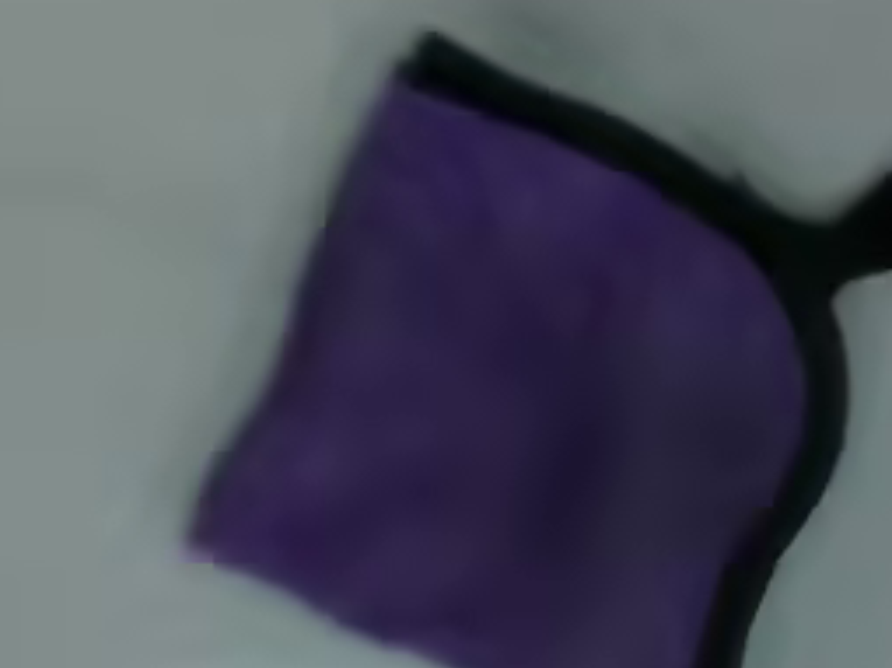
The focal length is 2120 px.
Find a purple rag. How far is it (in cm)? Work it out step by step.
Location: (533, 452)
Edges: (319, 238), (831, 466)
Span in the image = sqrt((831 - 319)^2 + (466 - 238)^2) = 560 px
True span ≈ 11.3 cm
Depth = focal length * true span / span in the image = 2120 * 11.3 / 560 = 42.8 cm
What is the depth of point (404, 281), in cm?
42.1
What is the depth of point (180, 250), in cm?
42.6
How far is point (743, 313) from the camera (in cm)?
42.7
